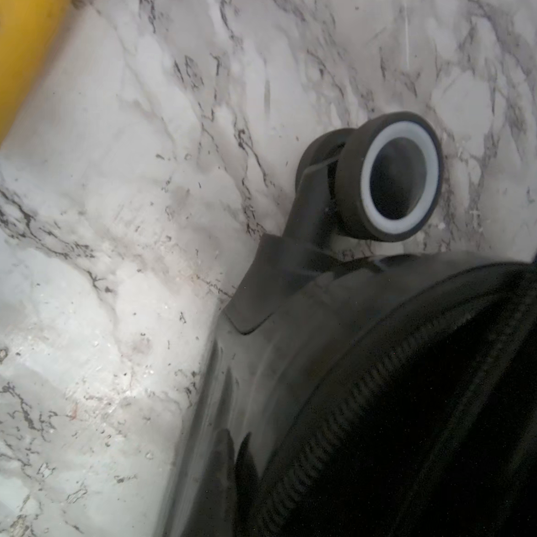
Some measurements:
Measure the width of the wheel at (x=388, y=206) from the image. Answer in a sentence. The wheel at (x=388, y=206) is roughly 4.7 cm across.
